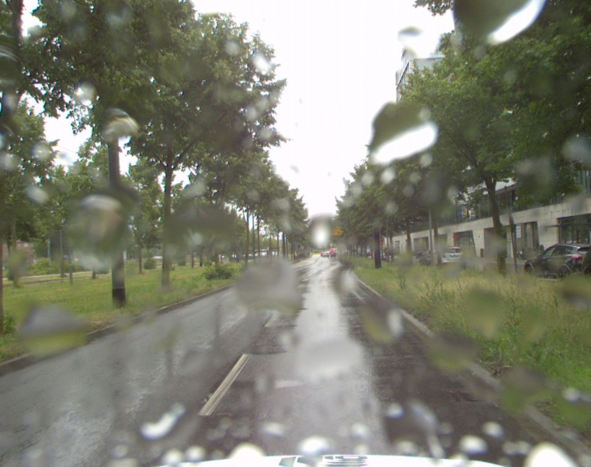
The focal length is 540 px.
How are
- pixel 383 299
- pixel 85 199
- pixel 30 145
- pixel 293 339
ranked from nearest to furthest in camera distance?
pixel 293 339 < pixel 383 299 < pixel 30 145 < pixel 85 199

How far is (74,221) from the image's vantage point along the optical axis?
61999 mm

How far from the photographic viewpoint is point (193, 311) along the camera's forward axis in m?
14.1

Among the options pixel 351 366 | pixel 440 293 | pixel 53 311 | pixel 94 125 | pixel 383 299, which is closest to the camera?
pixel 351 366

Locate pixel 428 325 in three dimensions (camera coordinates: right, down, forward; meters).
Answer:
(2.50, 1.70, 9.89)

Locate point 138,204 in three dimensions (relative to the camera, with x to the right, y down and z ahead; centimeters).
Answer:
(-1389, -247, 4882)

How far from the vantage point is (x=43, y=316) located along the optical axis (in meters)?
13.7

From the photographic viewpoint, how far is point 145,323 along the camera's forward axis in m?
11.8

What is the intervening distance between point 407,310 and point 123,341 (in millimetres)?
6561

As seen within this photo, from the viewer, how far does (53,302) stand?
1798 centimetres

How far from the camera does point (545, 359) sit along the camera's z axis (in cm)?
555

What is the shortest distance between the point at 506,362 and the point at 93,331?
7306mm

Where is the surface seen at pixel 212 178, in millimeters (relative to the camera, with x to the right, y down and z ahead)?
(-4050, -2643, 26731)

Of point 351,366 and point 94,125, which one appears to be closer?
point 351,366

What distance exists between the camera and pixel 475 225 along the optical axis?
2639 inches

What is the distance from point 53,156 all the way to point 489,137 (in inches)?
1020

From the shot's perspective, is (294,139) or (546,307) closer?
(546,307)

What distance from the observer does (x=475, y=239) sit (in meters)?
67.2

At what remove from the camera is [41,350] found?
26.7ft

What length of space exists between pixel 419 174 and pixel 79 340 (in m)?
21.4

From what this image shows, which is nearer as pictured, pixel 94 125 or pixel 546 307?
pixel 546 307

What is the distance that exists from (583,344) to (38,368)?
23.9 ft

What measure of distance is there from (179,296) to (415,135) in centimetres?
900
